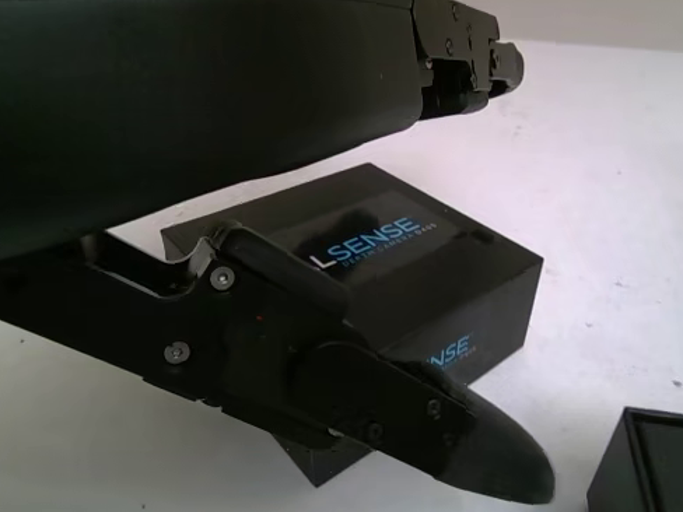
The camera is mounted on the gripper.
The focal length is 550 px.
Work out how far the spot at (606, 353) is from the camera's viewpoint. (in mm) Roughly is fine. Answer: 195 millimetres.
Work out how far the spot at (540, 397) is from the camera's viewpoint. (in mm) Roughly is fine. Answer: 181 millimetres.
Work out how far the spot at (654, 25) is from the camera's viewpoint. (in mm) Roughly is fine. Answer: 439 millimetres.
